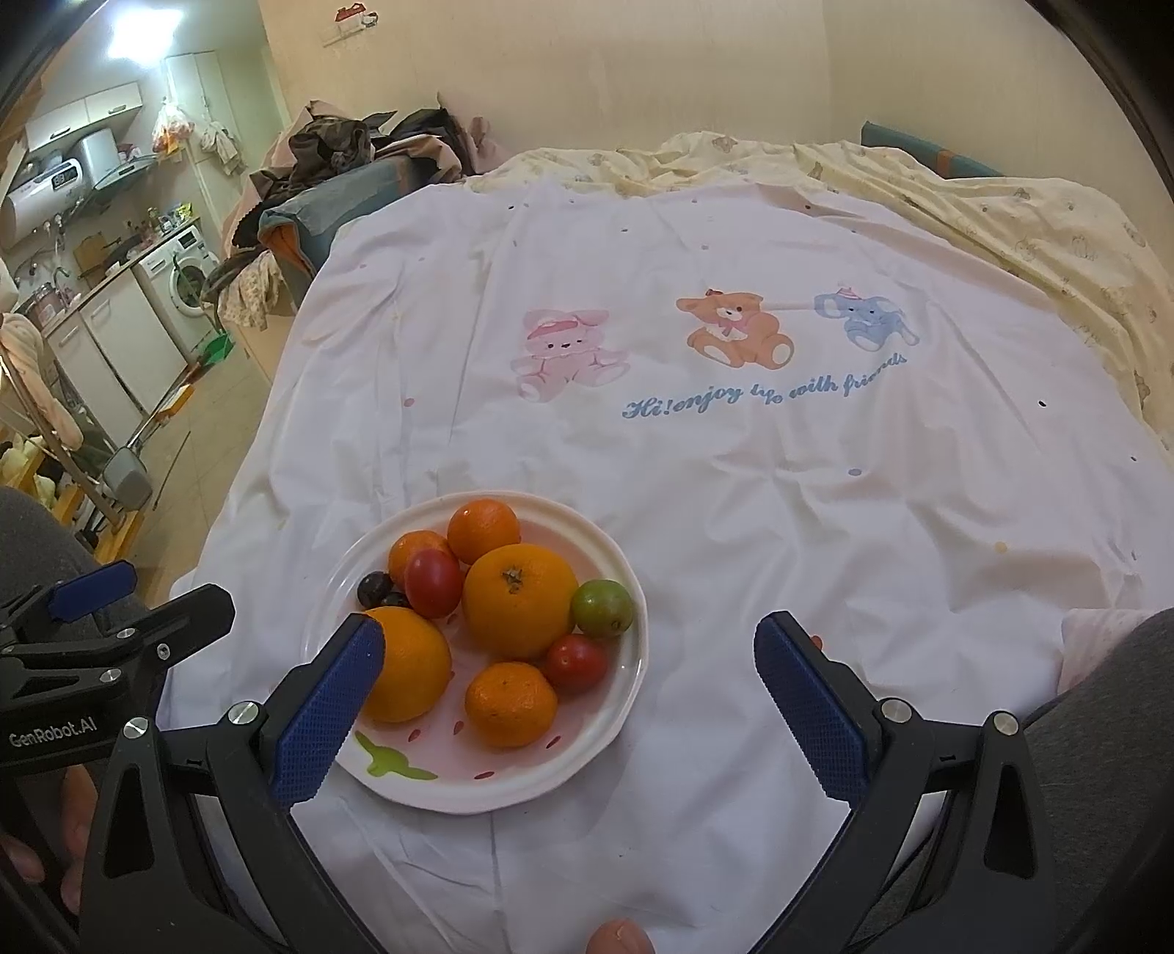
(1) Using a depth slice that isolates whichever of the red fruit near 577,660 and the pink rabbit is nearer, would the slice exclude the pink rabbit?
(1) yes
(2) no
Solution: 1
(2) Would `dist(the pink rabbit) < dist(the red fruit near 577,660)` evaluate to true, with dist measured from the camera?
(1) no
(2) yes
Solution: 1
